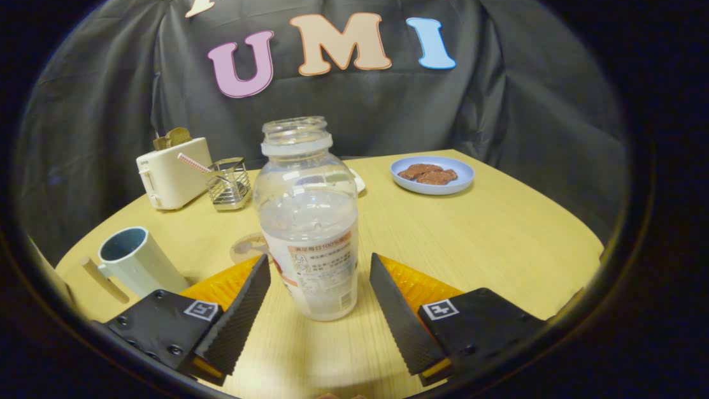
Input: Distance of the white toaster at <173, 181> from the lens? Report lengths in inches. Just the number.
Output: 15.5
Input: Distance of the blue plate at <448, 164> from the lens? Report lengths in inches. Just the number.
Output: 17.3
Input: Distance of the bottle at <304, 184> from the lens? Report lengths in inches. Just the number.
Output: 4.2
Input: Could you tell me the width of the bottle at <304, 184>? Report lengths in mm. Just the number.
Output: 54
